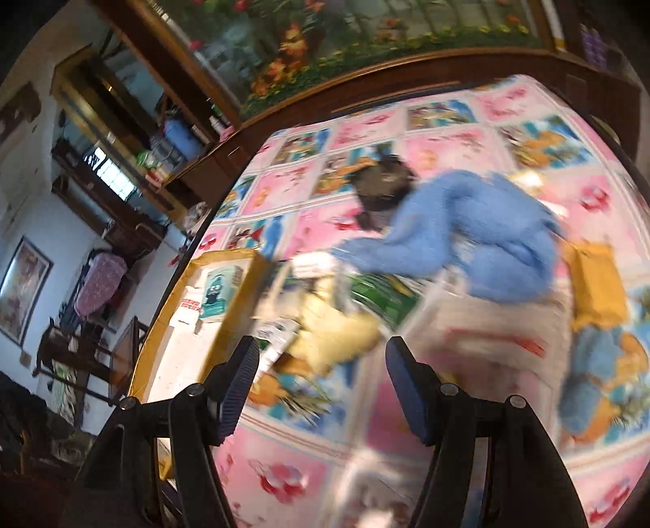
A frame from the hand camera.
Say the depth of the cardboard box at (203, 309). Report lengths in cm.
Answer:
Estimated at 30.5 cm.
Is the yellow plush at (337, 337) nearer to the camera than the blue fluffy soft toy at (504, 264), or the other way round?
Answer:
That would be the blue fluffy soft toy.
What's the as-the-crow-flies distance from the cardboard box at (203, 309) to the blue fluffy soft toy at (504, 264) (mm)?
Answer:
The distance is about 329 mm.
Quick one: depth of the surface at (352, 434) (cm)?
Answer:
I'd say 16.2 cm.
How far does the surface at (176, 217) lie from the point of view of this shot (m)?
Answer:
Looks like 2.077 m.
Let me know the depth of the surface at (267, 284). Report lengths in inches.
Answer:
Estimated at 11.1 in.
